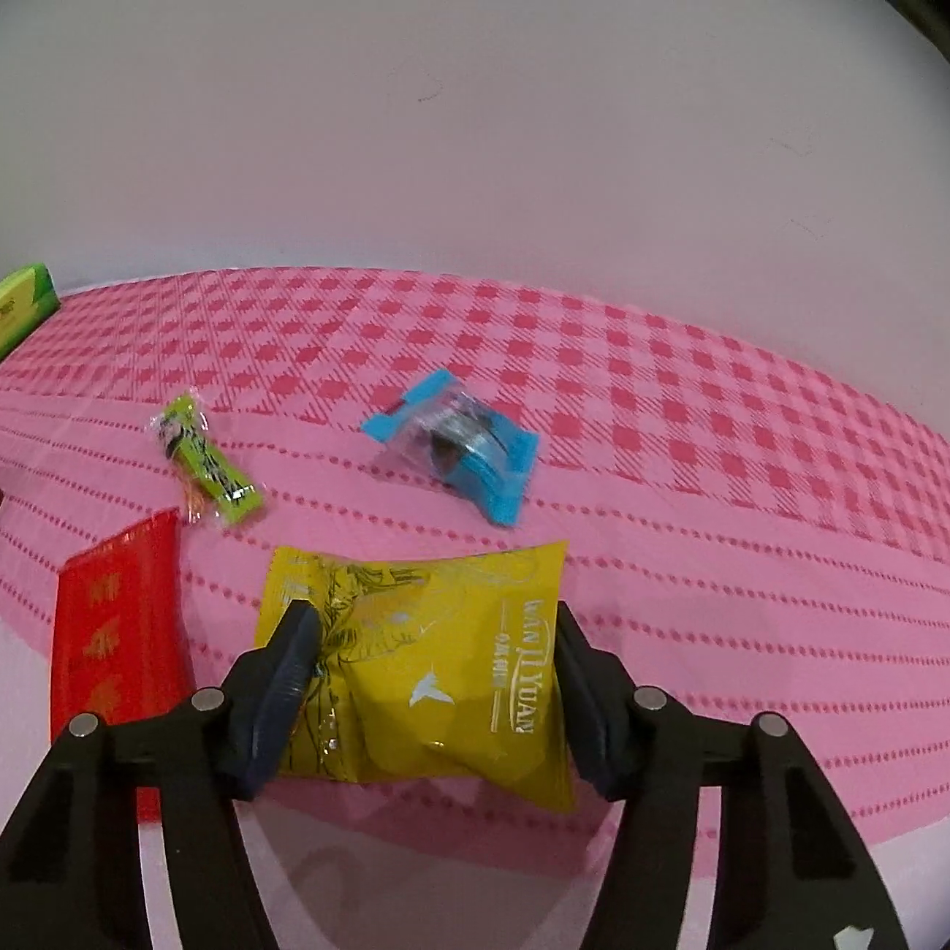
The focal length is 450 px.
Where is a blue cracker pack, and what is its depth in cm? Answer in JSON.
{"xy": [439, 427], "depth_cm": 14.2}
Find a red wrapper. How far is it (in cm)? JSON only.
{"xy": [119, 658], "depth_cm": 10.3}
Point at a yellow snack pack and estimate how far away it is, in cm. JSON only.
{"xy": [435, 677], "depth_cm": 9.4}
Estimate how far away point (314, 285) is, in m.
0.268
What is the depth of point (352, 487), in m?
0.158
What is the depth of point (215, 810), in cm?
4.7
